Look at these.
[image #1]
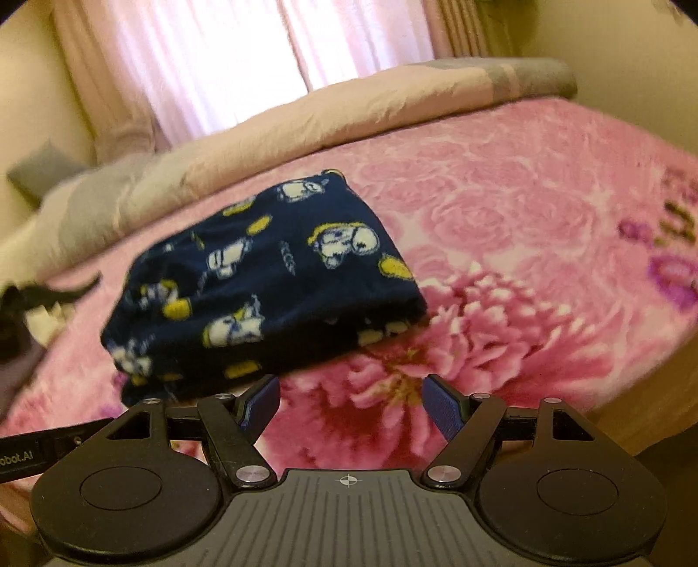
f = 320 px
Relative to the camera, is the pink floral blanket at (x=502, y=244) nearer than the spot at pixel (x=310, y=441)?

Nope.

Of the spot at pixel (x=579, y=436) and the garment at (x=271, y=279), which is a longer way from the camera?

The garment at (x=271, y=279).

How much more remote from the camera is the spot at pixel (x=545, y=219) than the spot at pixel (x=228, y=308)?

Around 5.7 centimetres.

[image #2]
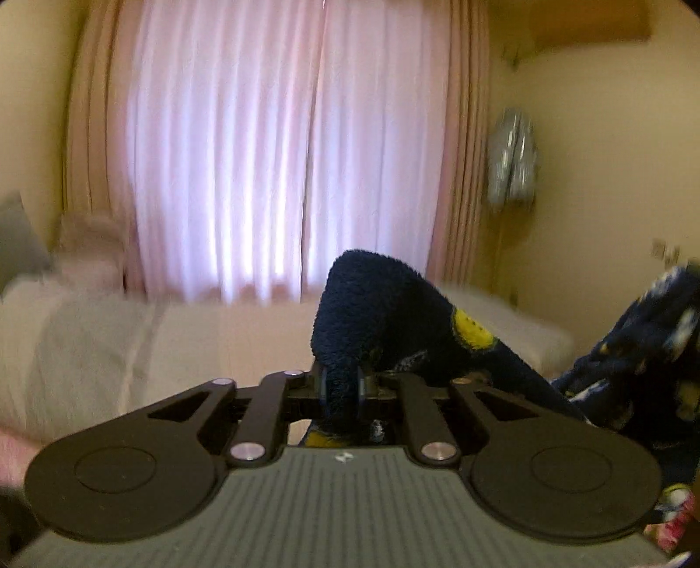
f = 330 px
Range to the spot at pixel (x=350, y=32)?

Around 127.1 centimetres.

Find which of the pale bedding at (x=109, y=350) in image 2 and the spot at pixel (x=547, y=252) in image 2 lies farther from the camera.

The spot at pixel (x=547, y=252) in image 2.

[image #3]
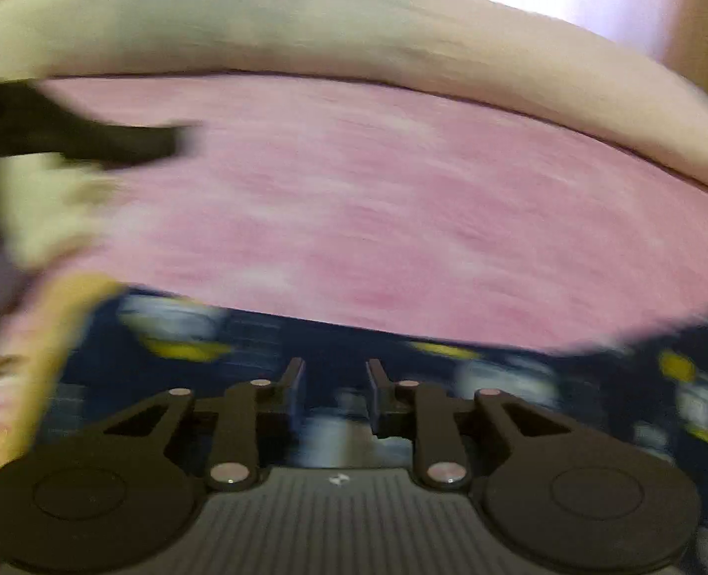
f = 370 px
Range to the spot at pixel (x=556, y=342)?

Around 24.8 centimetres.

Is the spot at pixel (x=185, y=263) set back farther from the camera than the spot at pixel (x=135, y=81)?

Nope.

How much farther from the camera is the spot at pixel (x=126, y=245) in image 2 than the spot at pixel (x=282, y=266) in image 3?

100.5 centimetres.

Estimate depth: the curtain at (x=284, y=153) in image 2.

Around 145.3 centimetres.

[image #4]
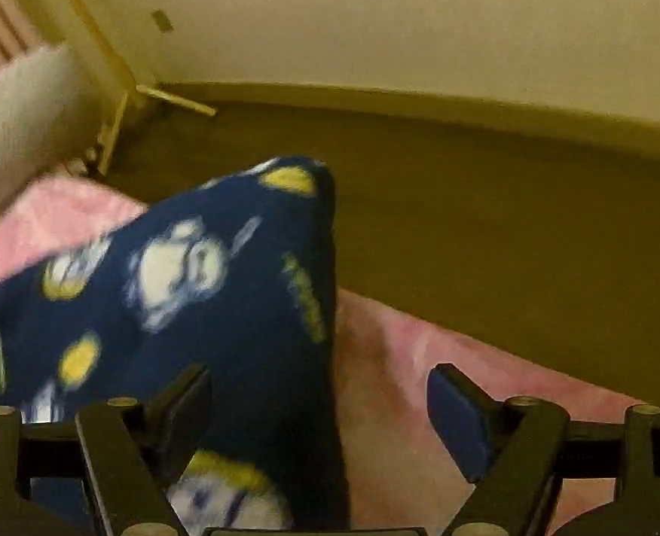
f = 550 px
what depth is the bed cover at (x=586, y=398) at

Around 19.1 centimetres.

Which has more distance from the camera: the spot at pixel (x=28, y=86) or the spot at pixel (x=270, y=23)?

The spot at pixel (x=270, y=23).

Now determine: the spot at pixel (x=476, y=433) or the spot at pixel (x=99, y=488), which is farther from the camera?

The spot at pixel (x=476, y=433).

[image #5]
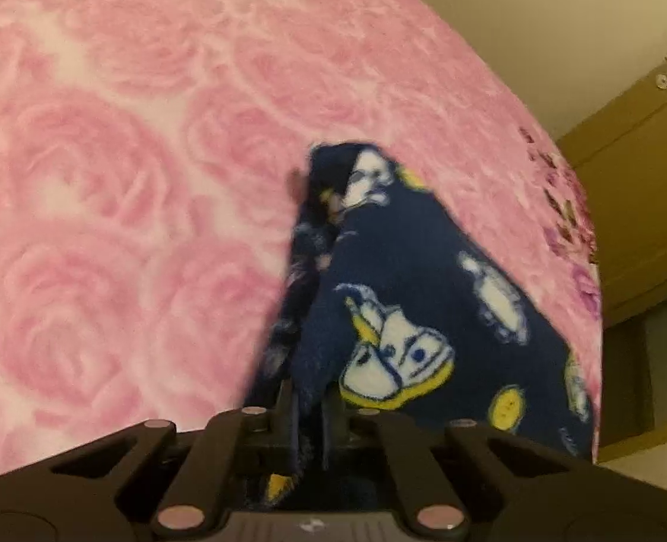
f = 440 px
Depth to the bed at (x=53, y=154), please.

Around 19.4 centimetres.

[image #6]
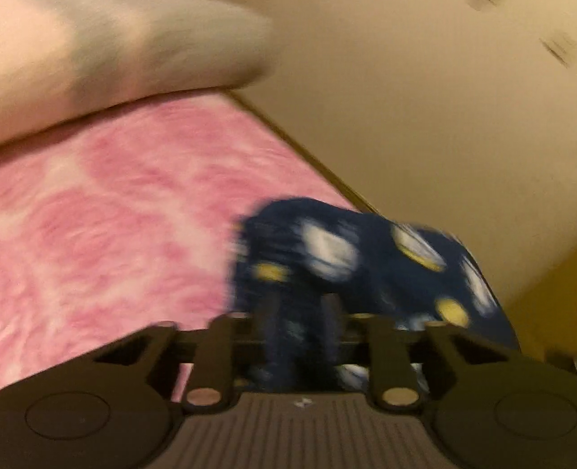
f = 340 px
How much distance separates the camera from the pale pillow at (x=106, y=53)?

Around 27.8 centimetres.

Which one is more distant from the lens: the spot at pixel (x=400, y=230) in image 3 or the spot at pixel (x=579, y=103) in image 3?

The spot at pixel (x=579, y=103) in image 3.

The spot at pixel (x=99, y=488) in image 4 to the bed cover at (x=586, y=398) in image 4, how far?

Around 17.8 centimetres.

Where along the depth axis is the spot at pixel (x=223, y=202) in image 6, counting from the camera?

Around 32.9 centimetres.

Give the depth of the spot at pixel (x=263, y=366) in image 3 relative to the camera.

Around 19.3 centimetres.

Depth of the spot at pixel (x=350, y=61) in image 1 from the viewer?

Around 138.0 centimetres.

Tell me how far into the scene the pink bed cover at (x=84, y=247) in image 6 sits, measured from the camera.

Around 23.4 centimetres.

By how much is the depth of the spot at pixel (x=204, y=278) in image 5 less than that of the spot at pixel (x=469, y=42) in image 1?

118.6 centimetres.

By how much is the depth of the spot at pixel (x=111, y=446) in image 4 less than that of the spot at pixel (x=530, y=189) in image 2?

149.0 centimetres.

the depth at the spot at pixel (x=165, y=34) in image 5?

Around 28.5 centimetres.

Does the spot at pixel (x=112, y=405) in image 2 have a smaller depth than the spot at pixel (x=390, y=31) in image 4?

Yep.

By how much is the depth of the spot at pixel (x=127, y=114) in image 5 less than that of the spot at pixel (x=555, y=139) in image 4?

87.0 centimetres.

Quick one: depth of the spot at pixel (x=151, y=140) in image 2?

Around 119.0 centimetres.

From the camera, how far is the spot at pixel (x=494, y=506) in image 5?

Around 6.7 centimetres.

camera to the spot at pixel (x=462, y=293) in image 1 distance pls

Around 27.0 centimetres.

